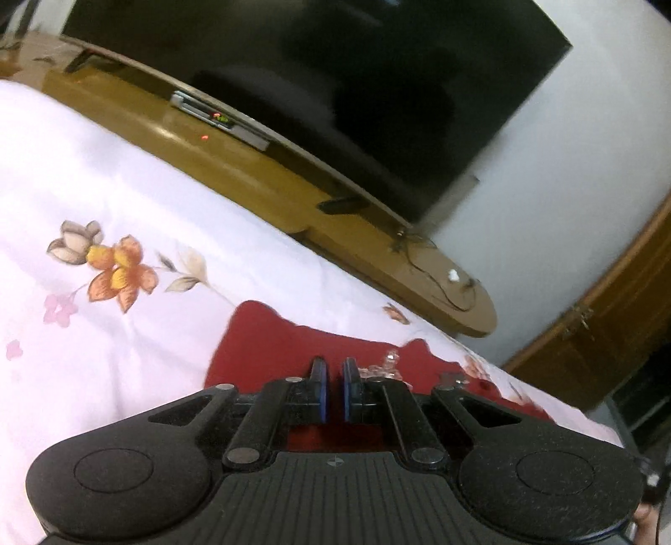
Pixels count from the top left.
Prompt: By what amount is the television at (336, 76) deeper than the flowered bedsheet at (105, 201)?
A) 16.6 cm
B) 36.2 cm
Response: B

Prompt: Compared with the surface at (523, 436), is the surface at (514, 220) farther from the camera?
A) Yes
B) No
Response: A

Prompt: Compute the depth of the surface at (123, 87) in camera coordinates.
A) 21.9 cm
B) 47.8 cm
C) 10.0 cm
D) 104.3 cm
Response: B

